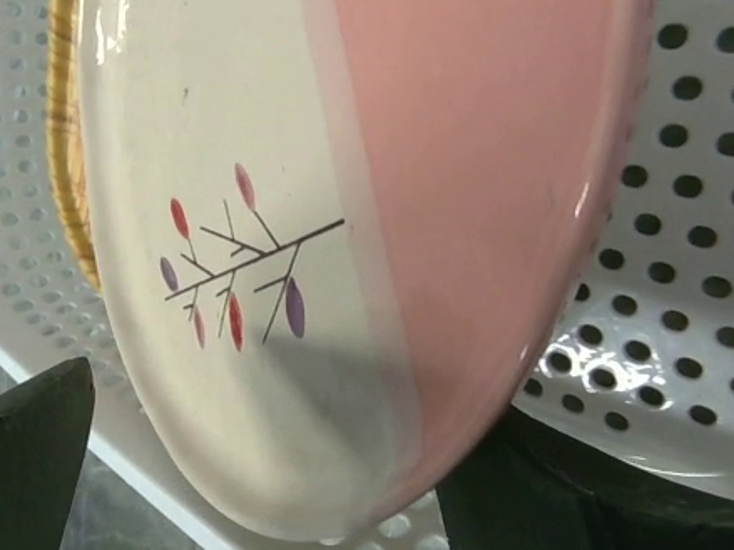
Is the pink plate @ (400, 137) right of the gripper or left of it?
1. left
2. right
2

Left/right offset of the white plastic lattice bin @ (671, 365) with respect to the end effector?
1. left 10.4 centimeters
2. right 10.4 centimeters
2

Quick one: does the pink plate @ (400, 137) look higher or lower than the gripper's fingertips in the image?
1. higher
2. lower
1

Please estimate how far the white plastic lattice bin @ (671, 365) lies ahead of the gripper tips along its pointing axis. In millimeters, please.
10 millimeters

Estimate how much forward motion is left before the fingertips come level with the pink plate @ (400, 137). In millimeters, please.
6 millimeters

